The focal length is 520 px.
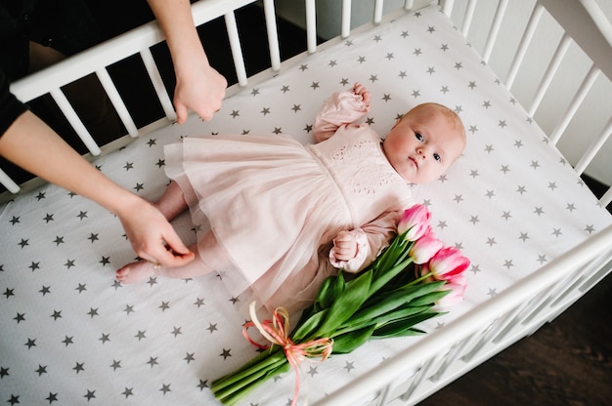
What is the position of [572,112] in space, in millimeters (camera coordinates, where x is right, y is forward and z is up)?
(562, 1090, 191)

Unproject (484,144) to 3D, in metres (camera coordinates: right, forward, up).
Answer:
(0.40, 1.17, 0.13)

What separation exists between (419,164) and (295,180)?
26cm

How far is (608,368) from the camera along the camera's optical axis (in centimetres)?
142

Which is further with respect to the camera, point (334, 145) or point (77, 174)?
point (334, 145)

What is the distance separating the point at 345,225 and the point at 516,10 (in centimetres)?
73

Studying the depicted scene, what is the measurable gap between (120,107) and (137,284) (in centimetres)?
37

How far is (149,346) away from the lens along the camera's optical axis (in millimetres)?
1003

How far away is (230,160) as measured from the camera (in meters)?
1.09

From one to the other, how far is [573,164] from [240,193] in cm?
110

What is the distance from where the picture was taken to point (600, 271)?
4.05ft

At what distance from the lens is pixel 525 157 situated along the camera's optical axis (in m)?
1.16

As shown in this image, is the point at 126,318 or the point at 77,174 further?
the point at 126,318

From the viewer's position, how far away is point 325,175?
1092 millimetres

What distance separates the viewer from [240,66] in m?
1.17

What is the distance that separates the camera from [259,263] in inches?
39.1

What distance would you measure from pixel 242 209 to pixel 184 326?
0.26 m

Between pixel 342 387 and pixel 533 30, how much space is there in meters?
0.86

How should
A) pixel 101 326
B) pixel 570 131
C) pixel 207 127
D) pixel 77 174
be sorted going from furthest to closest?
1. pixel 570 131
2. pixel 207 127
3. pixel 101 326
4. pixel 77 174

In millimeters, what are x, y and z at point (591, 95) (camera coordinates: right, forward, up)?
(738, 1333, 279)

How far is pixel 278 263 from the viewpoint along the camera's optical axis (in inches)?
40.4

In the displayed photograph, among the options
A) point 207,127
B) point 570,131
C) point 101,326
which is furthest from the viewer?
point 570,131

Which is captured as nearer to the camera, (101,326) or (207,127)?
(101,326)
